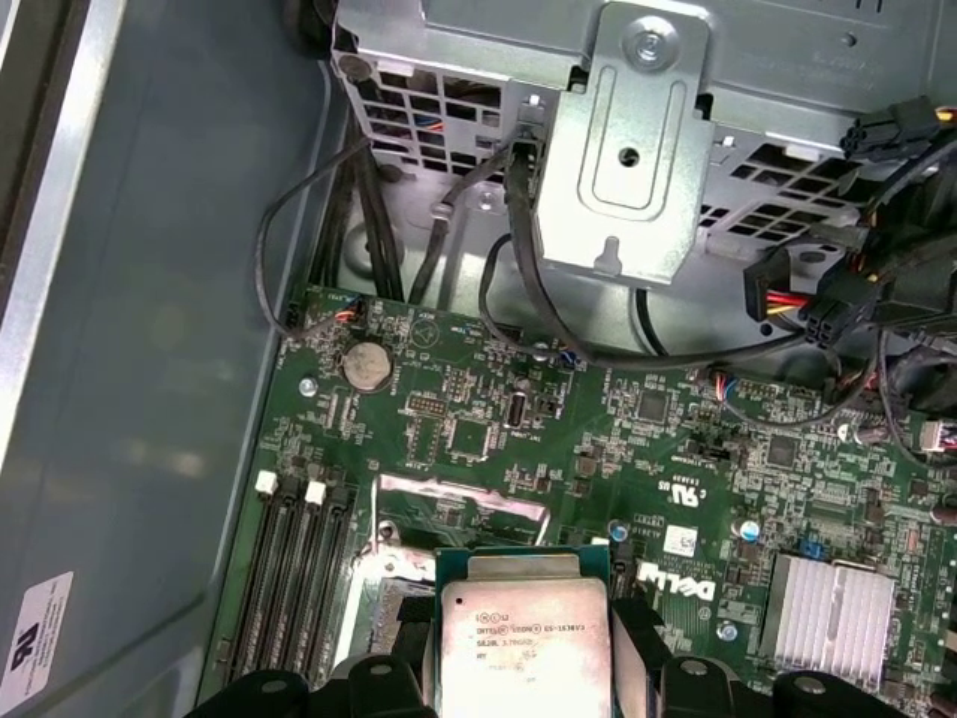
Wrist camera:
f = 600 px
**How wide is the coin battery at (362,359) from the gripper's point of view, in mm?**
~21 mm.

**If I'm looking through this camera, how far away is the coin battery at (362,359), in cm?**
~25.0 cm.

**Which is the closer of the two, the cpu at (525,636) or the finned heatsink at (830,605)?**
The cpu.

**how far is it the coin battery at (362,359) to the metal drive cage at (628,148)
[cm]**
~13.4 cm.

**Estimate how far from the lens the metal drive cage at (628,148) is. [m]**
~0.178 m.

